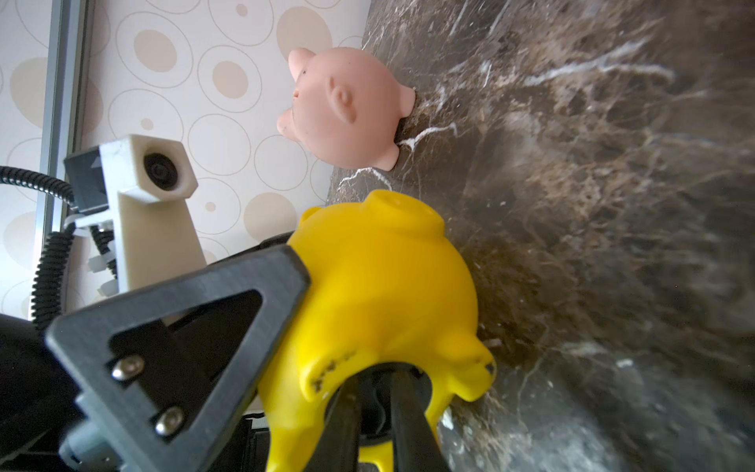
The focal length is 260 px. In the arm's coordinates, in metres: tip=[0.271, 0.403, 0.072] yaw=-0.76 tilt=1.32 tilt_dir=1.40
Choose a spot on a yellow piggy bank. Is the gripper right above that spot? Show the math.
Yellow piggy bank: at (389, 307)
Spot straight below the gripper: (383, 385)
Error right in the image ≈ 0.019 m
Error up in the image ≈ 0.022 m
Image right, in the arm's axes = (cos(yaw), sin(yaw)) = (cos(-0.76), sin(-0.76)) = (0.725, -0.689)
Image up, in the arm's axes = (-sin(yaw), cos(yaw)) = (0.689, 0.725)
Move = error right · image right + error up · image up = 0.019 · (0.725, -0.689) + 0.022 · (0.689, 0.725) = (0.029, 0.003) m
Goal = tip + move = (0.271, 0.403) + (0.029, 0.003) = (0.300, 0.406) m
Length of the move = √(0.029² + 0.003²) = 0.029 m
Lined up (within 0.02 m)? 0.029 ≥ 0.02, so no
